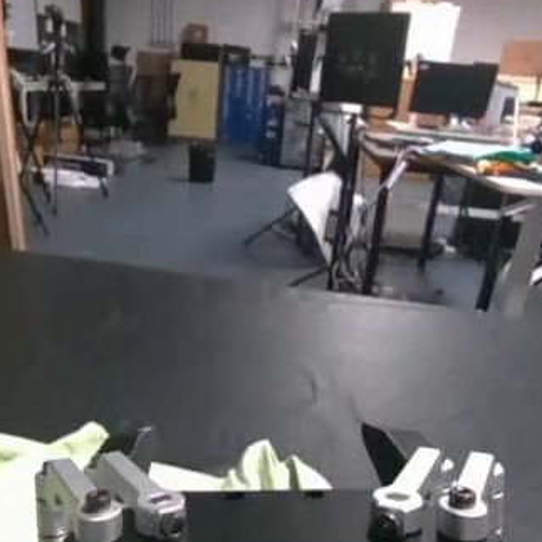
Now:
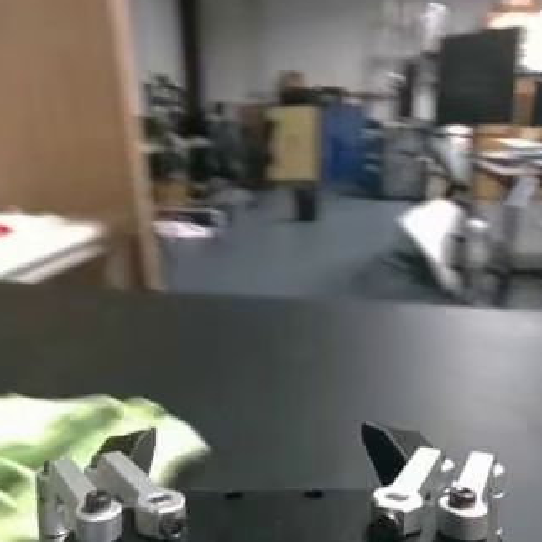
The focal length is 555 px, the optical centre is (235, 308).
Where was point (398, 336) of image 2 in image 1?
[270, 321]
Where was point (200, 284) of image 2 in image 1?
[85, 239]
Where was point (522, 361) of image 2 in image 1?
[388, 354]
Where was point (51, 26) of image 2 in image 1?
out of view
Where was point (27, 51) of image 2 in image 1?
out of view
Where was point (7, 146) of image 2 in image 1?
out of view
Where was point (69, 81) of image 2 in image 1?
out of view
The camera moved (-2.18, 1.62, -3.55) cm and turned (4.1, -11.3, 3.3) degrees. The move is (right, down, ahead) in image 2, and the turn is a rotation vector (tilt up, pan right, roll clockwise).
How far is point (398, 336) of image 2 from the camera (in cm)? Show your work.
In image 1: (270, 321)
Lens distortion: small
Corrected for the turn = (270, 321) rotated by (-4.1, 11.3, -3.3) degrees = (385, 357)
Shift in y = 357 - 336 = 21 px
Pixels from centre = 357 - 308 = 49 px
Depth = (focal length * move down - pixels from centre * move ahead) / shift = (555 * 1.62 - 49 * (-3.55)) / 21 = (899.1 - (-173.95)) / 21 = 1073.05 / 21 = 51.1 cm
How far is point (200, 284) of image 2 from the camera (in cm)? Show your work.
In image 1: (85, 239)
Lens distortion: small
Corrected for the turn = (85, 239) rotated by (-4.1, 11.3, -3.3) degrees = (196, 286)
Shift in x = 196 - 200 = -4 px, too small to triangulate
Depth ≈ 340.8 cm
